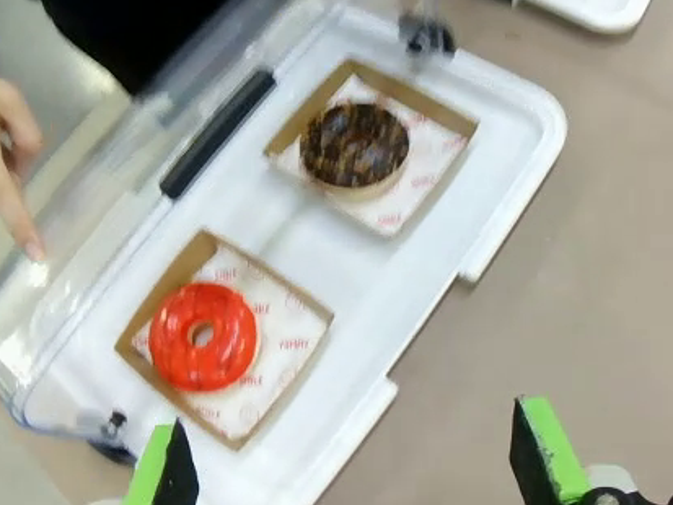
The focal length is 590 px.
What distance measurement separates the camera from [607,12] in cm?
51.1

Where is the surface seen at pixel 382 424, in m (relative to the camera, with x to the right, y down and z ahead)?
(0.035, 0.131, 0.438)

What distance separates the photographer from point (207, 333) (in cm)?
46.2

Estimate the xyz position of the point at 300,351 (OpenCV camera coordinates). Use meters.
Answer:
(-0.028, 0.078, 0.461)

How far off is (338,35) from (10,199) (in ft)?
1.165

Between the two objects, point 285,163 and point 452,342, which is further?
point 285,163

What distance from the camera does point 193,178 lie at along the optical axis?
0.317 meters

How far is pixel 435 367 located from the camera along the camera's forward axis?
446mm

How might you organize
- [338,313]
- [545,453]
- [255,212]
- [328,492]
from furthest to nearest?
1. [255,212]
2. [338,313]
3. [328,492]
4. [545,453]

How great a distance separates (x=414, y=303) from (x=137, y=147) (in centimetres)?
23.6

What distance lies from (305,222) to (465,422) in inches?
8.25

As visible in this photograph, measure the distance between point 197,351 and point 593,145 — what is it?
37.8cm

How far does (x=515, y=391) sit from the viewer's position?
428 mm

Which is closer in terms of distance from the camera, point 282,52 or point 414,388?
point 282,52

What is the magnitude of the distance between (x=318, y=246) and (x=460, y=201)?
0.123 m

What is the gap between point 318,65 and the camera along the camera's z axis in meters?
0.544

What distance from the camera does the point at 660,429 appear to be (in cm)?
39.5

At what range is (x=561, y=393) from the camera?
1.380 ft

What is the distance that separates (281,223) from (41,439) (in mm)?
300

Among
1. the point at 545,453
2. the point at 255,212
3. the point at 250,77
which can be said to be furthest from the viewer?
the point at 255,212

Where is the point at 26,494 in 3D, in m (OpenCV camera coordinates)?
(-0.849, 0.668, 1.375)

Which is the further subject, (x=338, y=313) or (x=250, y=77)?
(x=338, y=313)

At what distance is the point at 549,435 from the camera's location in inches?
4.64
